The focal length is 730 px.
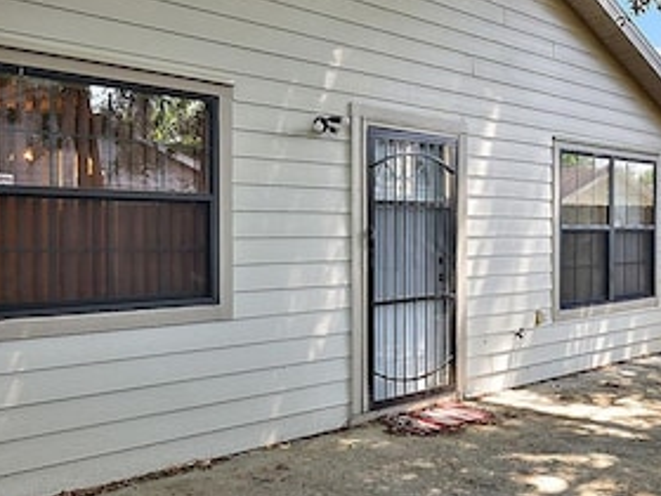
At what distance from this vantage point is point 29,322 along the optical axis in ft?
13.0

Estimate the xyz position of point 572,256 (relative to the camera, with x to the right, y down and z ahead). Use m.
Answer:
(2.43, 0.09, 7.09)

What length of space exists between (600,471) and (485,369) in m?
2.08

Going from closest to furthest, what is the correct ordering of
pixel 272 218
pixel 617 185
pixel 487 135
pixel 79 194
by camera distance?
pixel 79 194 → pixel 272 218 → pixel 487 135 → pixel 617 185

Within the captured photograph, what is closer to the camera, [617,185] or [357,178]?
[357,178]

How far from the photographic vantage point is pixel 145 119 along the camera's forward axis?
4.39m

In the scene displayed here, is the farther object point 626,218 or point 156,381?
point 626,218

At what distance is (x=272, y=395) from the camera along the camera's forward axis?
4.87 meters

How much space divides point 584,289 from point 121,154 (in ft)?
16.0

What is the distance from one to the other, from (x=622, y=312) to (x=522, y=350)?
1722 millimetres

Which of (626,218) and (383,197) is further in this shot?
(626,218)

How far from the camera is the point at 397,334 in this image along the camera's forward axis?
5646 mm

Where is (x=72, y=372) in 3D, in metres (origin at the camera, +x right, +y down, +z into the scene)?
(-1.36, 0.67, 4.11)

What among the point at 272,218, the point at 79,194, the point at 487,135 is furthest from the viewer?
the point at 487,135

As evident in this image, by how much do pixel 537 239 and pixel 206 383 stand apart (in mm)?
3524

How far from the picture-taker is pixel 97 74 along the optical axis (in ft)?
13.8

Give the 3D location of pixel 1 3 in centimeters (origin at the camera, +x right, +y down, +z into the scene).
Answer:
(-161, -121, 392)

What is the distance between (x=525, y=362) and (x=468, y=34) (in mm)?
2966

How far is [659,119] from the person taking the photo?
8.09 m

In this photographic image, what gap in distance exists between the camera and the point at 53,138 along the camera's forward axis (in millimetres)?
4075

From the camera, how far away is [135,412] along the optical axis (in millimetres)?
4334

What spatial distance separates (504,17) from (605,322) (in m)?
3.28

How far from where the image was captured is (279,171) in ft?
16.0
